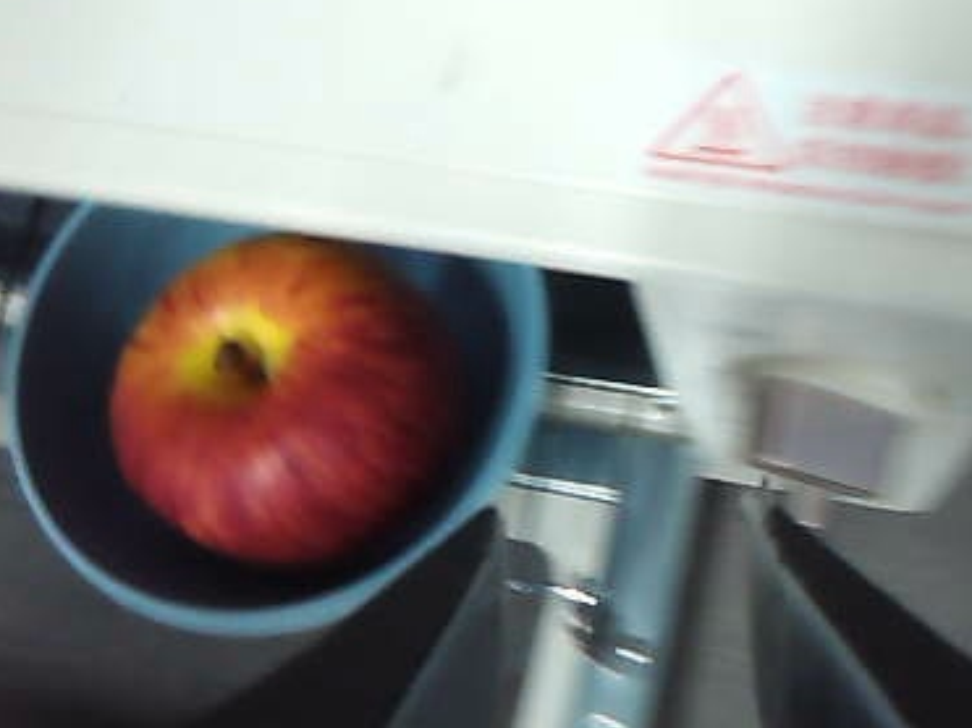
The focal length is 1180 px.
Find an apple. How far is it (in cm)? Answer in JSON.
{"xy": [286, 378], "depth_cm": 24.6}
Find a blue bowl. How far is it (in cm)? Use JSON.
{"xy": [106, 265], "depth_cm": 27.4}
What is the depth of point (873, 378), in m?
0.212
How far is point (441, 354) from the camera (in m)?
0.265
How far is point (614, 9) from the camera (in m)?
0.193
